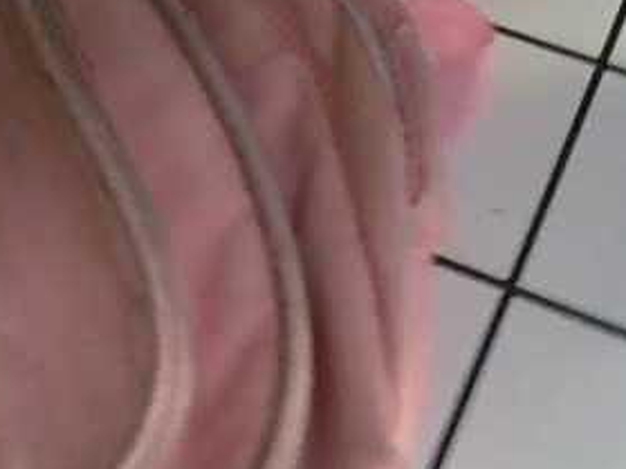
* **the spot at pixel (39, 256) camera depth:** 18.7 cm.
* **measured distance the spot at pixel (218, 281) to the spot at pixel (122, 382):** 3.1 cm.
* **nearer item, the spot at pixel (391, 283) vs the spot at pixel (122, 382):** The spot at pixel (122, 382).
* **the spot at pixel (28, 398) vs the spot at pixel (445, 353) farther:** The spot at pixel (445, 353).
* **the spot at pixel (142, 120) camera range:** 20.6 cm.
